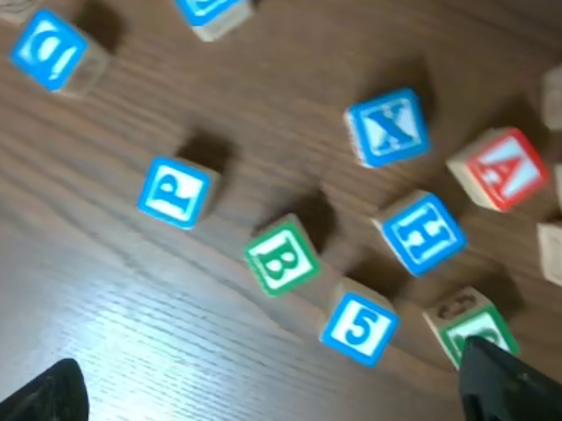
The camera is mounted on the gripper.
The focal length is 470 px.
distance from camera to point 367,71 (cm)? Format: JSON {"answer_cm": 25.0}
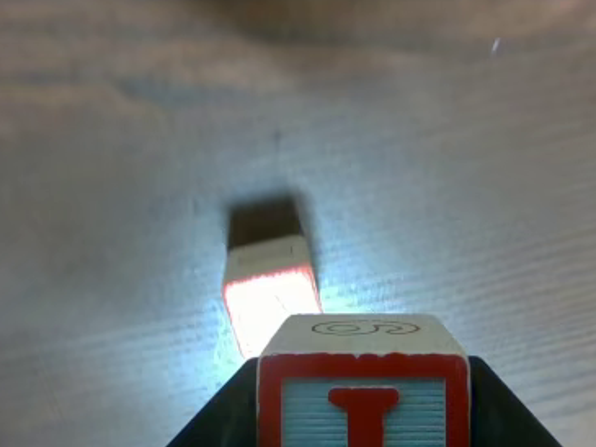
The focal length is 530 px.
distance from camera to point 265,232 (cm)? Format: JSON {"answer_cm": 19.9}
